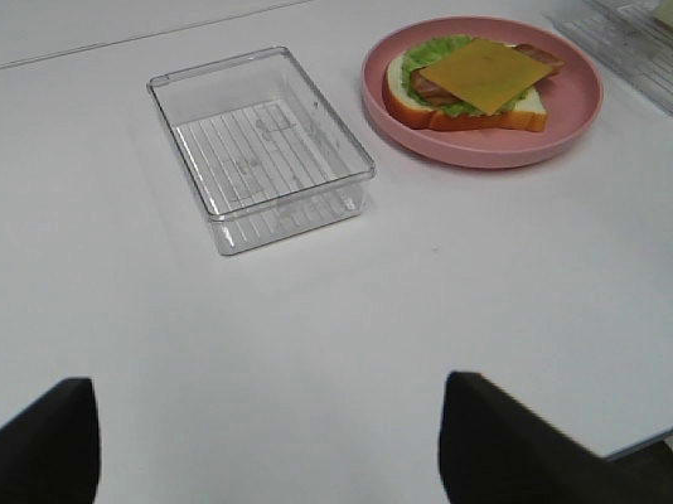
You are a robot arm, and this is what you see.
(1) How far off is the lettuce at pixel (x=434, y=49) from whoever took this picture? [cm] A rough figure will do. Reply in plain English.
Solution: From the viewpoint of this photo, the lettuce at pixel (x=434, y=49) is 60 cm away.
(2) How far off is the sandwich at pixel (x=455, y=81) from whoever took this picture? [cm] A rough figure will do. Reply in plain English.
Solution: From the viewpoint of this photo, the sandwich at pixel (x=455, y=81) is 55 cm away.
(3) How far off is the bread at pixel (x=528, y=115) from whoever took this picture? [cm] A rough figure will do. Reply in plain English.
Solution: From the viewpoint of this photo, the bread at pixel (x=528, y=115) is 54 cm away.
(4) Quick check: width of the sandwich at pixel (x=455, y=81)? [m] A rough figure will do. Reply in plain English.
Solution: Measured across, the sandwich at pixel (x=455, y=81) comes to 0.13 m.
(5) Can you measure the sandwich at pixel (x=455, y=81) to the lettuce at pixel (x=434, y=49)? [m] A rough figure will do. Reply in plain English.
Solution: Straight-line distance, the sandwich at pixel (x=455, y=81) to the lettuce at pixel (x=434, y=49): 0.06 m.
